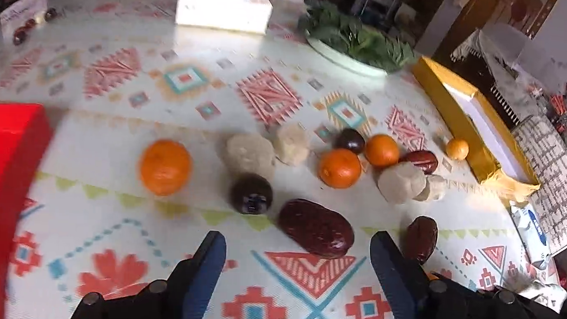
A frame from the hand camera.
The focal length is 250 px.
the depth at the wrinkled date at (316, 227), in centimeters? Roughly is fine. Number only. 15
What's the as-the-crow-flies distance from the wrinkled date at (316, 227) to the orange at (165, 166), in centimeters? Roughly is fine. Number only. 10
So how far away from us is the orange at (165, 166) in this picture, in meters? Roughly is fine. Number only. 0.14
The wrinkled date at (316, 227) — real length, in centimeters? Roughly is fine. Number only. 5
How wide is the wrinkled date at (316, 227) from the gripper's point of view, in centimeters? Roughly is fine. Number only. 3
